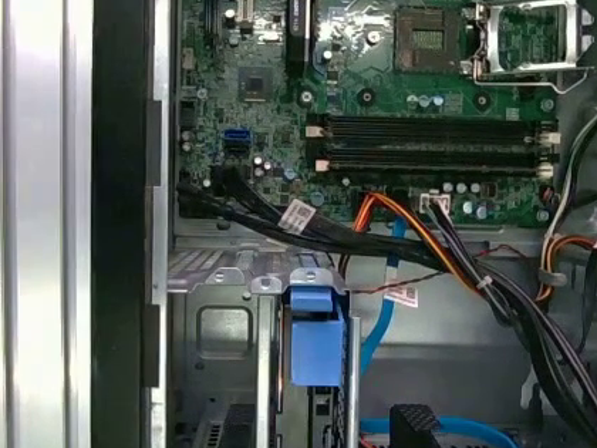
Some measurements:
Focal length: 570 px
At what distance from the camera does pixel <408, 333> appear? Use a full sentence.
The depth of pixel <408, 333> is 39.2 centimeters.

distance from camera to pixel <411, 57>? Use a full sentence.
The camera is separated from pixel <411, 57> by 36.1 centimeters.

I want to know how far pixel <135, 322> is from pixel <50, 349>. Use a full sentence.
The distance of pixel <135, 322> from pixel <50, 349> is about 21.1 centimeters.

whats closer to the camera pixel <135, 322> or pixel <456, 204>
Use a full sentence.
Of pixel <456, 204> and pixel <135, 322>, the one nearer the lens is pixel <135, 322>.

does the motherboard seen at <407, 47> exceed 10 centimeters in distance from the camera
Yes

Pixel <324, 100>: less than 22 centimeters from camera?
No

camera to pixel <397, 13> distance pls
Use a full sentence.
The image puts pixel <397, 13> at a depth of 35.8 centimeters.

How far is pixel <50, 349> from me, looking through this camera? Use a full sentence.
The image puts pixel <50, 349> at a depth of 38.2 centimeters.

